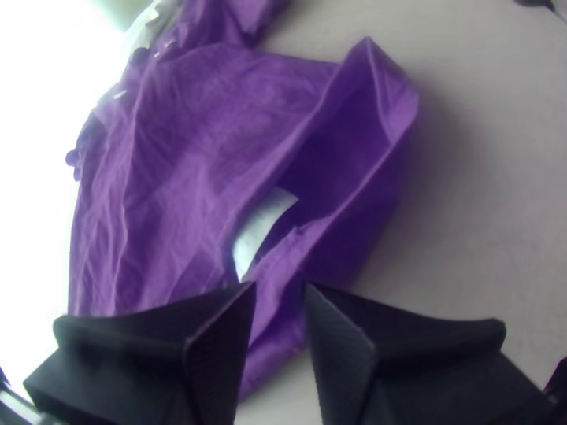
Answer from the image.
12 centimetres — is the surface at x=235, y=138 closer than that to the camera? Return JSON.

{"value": false}

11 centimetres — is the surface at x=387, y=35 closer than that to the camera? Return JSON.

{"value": false}

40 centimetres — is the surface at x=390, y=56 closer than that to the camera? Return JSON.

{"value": true}

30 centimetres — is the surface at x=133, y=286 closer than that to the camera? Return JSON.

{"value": true}

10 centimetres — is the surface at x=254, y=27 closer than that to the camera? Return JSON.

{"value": false}

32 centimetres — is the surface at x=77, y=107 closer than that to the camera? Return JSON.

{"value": false}

